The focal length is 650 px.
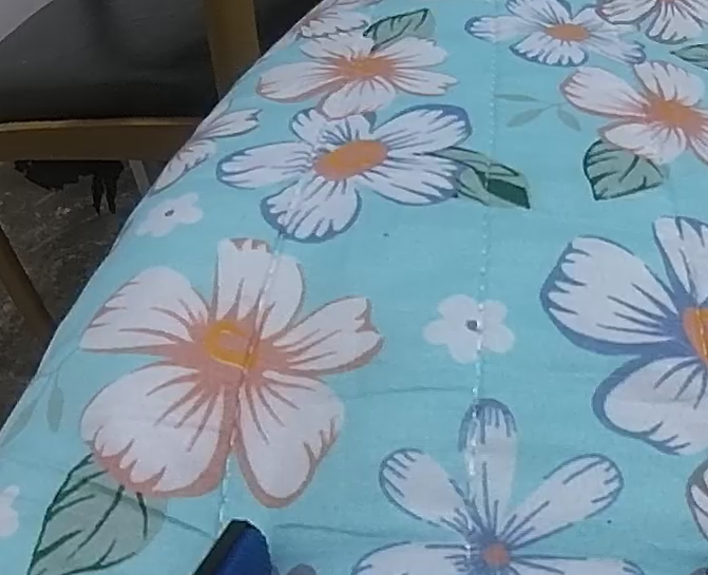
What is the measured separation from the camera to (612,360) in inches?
4.94

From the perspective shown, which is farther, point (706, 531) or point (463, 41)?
point (463, 41)

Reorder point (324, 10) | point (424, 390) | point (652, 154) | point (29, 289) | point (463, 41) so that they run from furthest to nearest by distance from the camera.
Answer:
point (29, 289) → point (324, 10) → point (463, 41) → point (652, 154) → point (424, 390)

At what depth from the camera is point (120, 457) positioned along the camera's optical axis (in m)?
0.117

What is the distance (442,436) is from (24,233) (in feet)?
3.730

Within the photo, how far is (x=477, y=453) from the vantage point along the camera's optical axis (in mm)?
114

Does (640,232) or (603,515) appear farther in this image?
(640,232)

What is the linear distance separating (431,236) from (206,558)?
92mm

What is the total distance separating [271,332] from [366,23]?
169 millimetres

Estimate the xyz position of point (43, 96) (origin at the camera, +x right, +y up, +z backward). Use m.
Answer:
(-0.267, 0.164, -0.489)

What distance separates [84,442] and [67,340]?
0.037 metres

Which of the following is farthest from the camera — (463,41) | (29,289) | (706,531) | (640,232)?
(29,289)

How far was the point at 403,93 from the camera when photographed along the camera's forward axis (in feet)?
0.682

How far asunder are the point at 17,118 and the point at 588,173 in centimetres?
50.9

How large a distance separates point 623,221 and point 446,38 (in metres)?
0.119

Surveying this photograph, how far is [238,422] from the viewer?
12.1cm

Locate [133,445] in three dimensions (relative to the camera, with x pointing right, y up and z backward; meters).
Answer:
(-0.044, -0.029, -0.119)

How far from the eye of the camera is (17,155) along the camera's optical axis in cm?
51.7

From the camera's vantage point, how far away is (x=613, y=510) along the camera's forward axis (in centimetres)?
10.3

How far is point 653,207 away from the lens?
159 millimetres

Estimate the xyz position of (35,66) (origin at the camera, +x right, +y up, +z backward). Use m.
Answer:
(-0.295, 0.203, -0.516)

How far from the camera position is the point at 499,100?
201 millimetres
